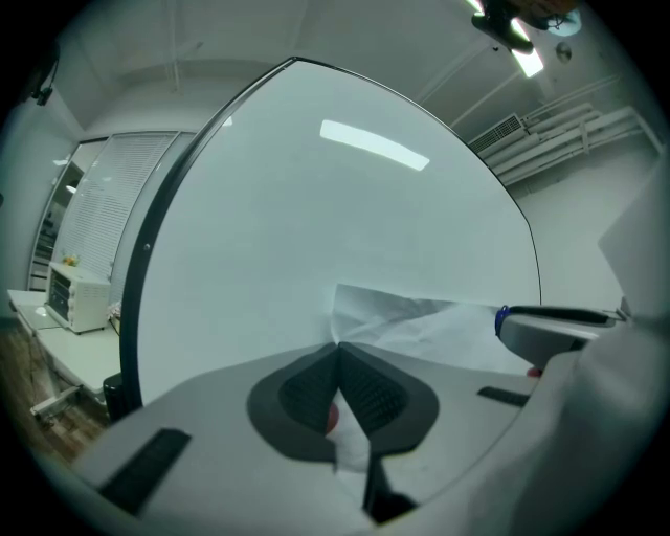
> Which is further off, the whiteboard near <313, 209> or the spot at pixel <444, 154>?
spot at pixel <444, 154>
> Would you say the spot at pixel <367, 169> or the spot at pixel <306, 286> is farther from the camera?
spot at pixel <367, 169>
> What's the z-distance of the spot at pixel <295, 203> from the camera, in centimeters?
10.6
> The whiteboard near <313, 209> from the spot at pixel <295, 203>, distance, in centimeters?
1.3
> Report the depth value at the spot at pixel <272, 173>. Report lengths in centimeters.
10.5
